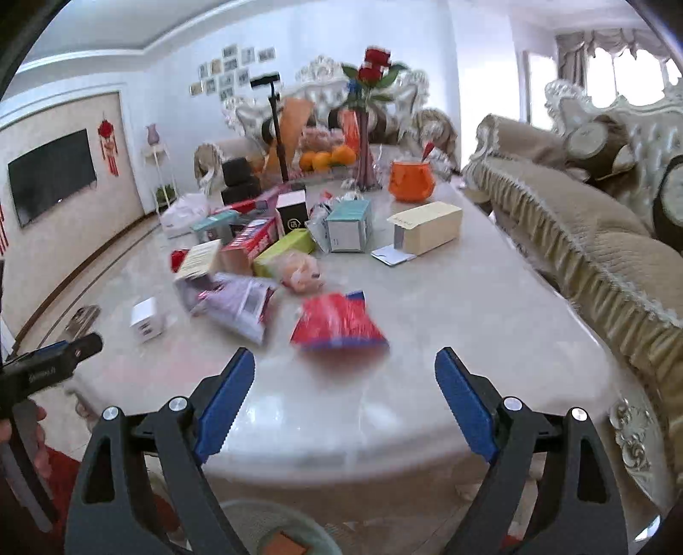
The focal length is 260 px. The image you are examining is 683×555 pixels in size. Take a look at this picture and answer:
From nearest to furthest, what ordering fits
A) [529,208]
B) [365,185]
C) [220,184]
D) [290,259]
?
1. [290,259]
2. [365,185]
3. [529,208]
4. [220,184]

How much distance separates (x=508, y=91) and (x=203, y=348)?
3355 millimetres

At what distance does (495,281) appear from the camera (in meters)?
0.26

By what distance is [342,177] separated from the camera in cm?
69.4

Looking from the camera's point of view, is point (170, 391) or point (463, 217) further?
point (463, 217)

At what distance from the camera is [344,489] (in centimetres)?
12.6

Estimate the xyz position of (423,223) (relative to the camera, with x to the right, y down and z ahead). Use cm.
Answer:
(9.1, -6.7, 29.4)

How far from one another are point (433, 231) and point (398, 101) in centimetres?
192.1

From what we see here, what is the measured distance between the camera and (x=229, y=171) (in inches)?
24.83

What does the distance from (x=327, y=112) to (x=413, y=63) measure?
1255mm

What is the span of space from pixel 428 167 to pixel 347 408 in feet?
1.47

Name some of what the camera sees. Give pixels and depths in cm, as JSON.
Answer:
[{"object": "desk", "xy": [469, 308], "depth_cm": 23.0}, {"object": "red packet", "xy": [337, 322], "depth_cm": 18.8}]

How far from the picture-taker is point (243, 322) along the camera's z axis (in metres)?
0.21

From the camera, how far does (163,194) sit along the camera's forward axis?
274.2 centimetres

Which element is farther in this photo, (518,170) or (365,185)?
(518,170)

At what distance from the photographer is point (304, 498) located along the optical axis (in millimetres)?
124

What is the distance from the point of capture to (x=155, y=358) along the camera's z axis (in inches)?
8.13

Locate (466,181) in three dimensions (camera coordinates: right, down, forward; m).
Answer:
(0.706, -0.578, 1.347)
